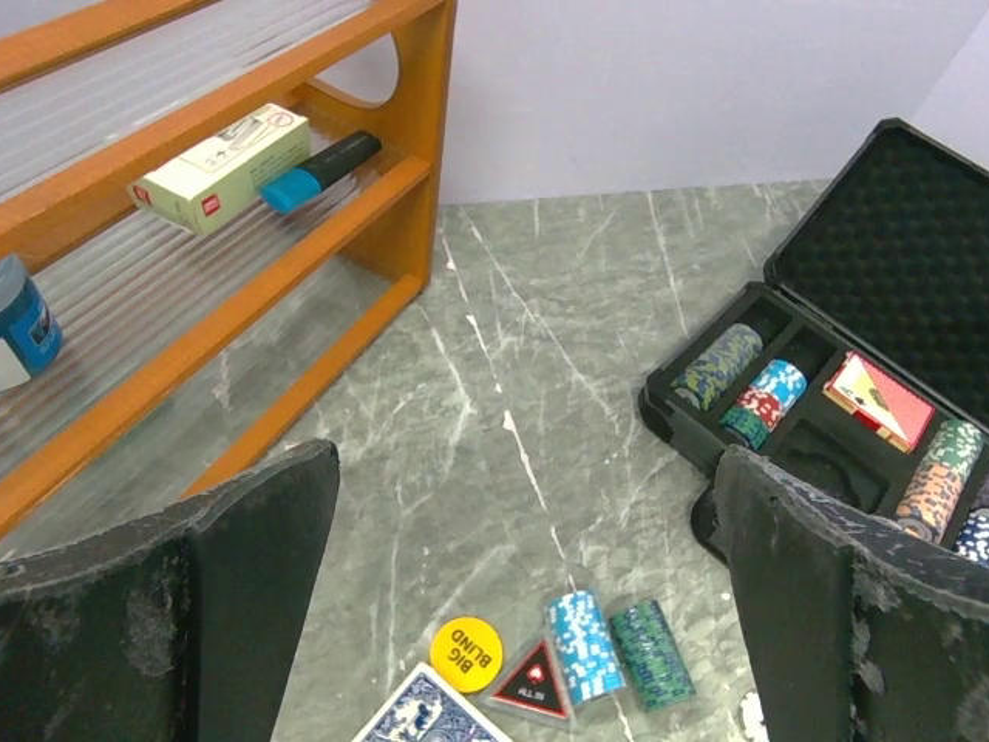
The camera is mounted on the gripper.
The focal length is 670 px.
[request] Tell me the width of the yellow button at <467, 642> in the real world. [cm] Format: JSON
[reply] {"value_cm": 5.0}
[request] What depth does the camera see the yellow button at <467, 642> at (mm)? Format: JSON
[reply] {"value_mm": 466}
